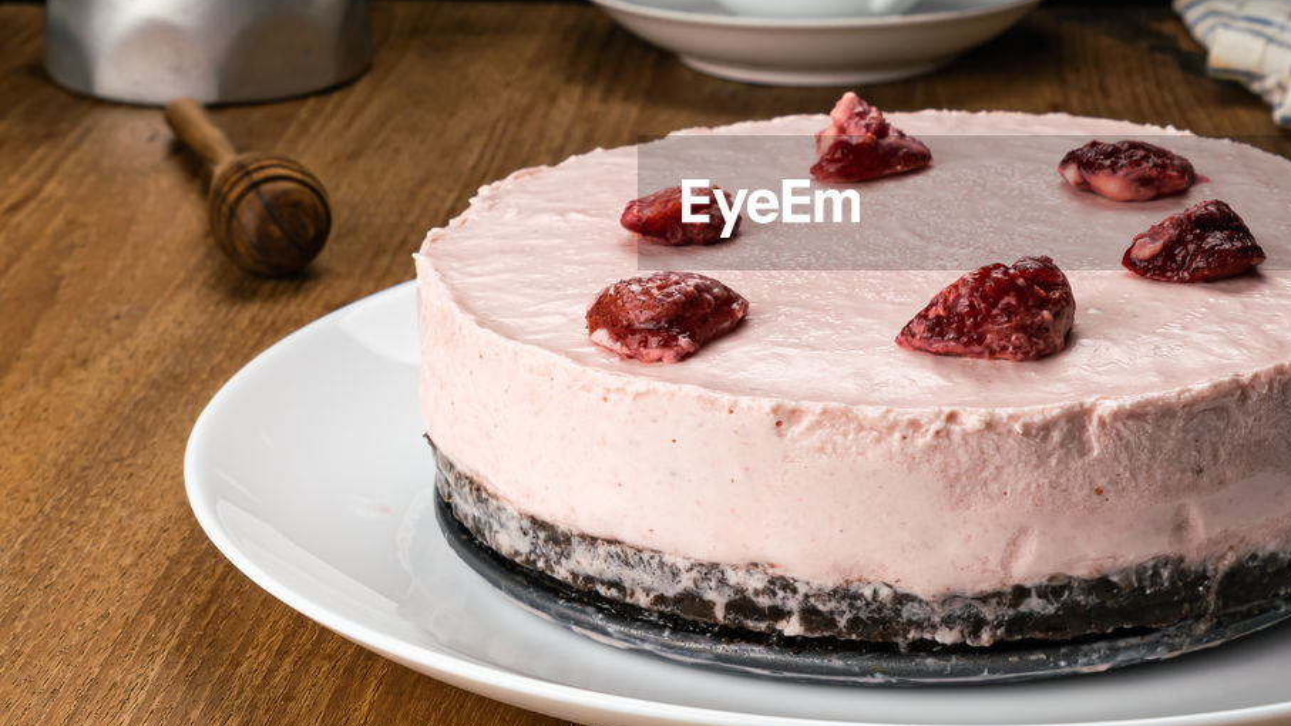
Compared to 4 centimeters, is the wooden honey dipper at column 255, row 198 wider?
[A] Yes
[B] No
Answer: B
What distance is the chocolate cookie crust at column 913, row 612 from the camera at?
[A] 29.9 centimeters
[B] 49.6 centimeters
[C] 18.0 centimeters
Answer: B
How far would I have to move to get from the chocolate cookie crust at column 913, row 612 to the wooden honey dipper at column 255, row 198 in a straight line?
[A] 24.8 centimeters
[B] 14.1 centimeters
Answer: A
